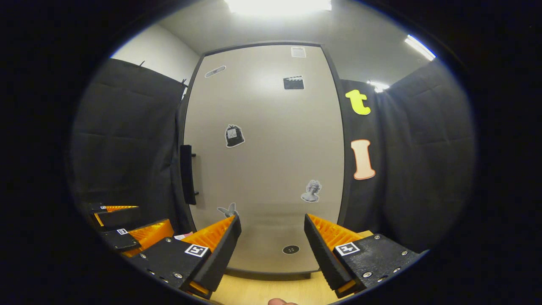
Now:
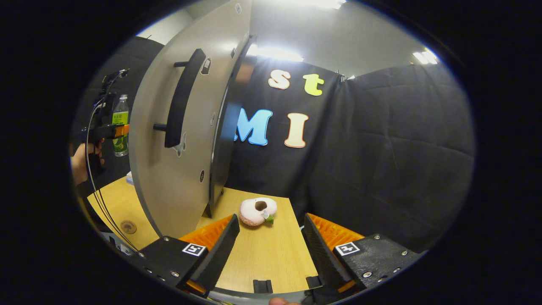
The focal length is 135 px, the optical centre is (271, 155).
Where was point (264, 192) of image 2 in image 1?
hidden
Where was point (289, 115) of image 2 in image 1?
[352, 144]
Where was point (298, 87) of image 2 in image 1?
[346, 109]
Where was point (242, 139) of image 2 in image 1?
hidden
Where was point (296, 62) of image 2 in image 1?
hidden
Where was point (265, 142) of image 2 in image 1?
hidden
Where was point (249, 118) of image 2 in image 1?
hidden
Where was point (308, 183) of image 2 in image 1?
[383, 213]
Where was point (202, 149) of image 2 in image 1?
hidden
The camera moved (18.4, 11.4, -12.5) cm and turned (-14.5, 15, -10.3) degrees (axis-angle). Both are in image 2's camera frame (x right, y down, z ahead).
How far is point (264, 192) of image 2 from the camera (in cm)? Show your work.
Same point in image 1: hidden, so can't triangulate
Depth by eye ≈ 87.9 cm
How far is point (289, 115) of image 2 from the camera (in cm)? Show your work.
Same point in image 1: (352, 144)
Lens distortion: too large to triangulate
Depth by eye ≈ 91.5 cm
